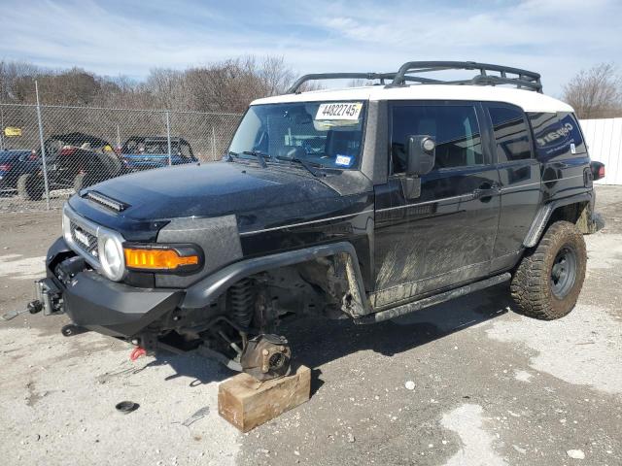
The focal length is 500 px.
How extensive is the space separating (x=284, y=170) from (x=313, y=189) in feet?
1.54

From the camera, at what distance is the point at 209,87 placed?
87.7 ft

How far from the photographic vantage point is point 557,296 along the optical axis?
4.96 m

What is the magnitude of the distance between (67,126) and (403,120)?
61.5ft

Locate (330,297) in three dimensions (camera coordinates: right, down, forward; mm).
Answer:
(134, 433, 3377)

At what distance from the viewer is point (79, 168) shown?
12125mm

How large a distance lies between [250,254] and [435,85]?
2195 millimetres

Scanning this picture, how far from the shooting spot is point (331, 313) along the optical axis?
347 cm

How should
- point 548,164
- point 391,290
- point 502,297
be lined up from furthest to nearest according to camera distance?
1. point 502,297
2. point 548,164
3. point 391,290

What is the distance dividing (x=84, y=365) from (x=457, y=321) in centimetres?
336

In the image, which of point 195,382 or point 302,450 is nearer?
point 302,450

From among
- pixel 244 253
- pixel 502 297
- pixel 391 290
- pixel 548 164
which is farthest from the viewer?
pixel 502 297

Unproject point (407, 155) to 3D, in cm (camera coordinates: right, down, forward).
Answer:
(66, -52, 341)

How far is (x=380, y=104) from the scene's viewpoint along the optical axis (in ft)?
11.3

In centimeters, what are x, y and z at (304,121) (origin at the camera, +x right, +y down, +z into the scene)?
(-5, -85, 386)

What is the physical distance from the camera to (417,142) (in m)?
3.31

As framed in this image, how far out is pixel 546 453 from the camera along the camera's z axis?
2920 mm

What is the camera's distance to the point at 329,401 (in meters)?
3.45

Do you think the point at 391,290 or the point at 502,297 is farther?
the point at 502,297

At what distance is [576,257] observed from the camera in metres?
5.08

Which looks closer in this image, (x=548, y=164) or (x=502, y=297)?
(x=548, y=164)

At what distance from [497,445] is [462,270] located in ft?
4.84

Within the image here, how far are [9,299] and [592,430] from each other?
17.6 ft
